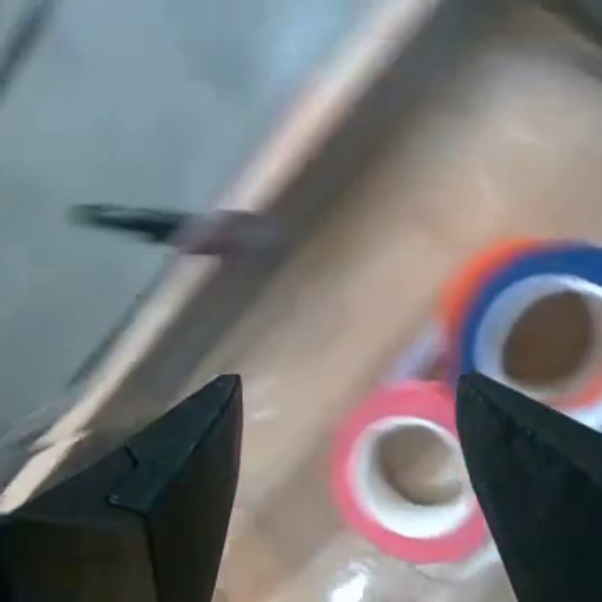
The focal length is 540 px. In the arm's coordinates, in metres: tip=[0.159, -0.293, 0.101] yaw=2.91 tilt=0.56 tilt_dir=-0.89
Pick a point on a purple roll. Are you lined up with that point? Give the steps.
Purple roll: pixel (423, 355)
Where the gripper would land: (461, 343)
Offset right in the picture ≈ -0.015 m
Offset up in the picture ≈ -0.006 m
Picture right, in the arm's axes = (cos(yaw), sin(yaw)) = (cos(2.91), sin(2.91)) = (-0.973, 0.230)
Picture up, in the arm's axes = (-sin(yaw), cos(yaw)) = (-0.230, -0.973)
Move = offset right × picture right + offset up × picture up = -0.015 × (-0.973, 0.230) + (-0.006) × (-0.230, -0.973) = (0.016, 0.002) m
Goal = tip + move = (0.159, -0.293) + (0.016, 0.002) = (0.175, -0.291) m
Length of the move = √(0.016² + 0.002²) = 0.016 m
Lined up (within 0.02 m)? 0.016 < 0.02, so yes
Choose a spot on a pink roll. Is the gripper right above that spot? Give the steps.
Pink roll: pixel (412, 469)
Where the gripper would land: (461, 343)
Offset right in the picture ≈ -0.020 m
Offset up in the picture ≈ -0.052 m
Picture right, in the arm's axes = (cos(yaw), sin(yaw)) = (cos(2.91), sin(2.91)) = (-0.973, 0.230)
Picture up, in the arm's axes = (-sin(yaw), cos(yaw)) = (-0.230, -0.973)
Move = offset right × picture right + offset up × picture up = -0.020 × (-0.973, 0.230) + (-0.052) × (-0.230, -0.973) = (0.031, 0.046) m
Goal = tip + move = (0.159, -0.293) + (0.031, 0.046) = (0.190, -0.247) m
Length of the move = √(0.031² + 0.046²) = 0.055 m
Lined up (within 0.02 m)? 0.055 ≥ 0.02, so no
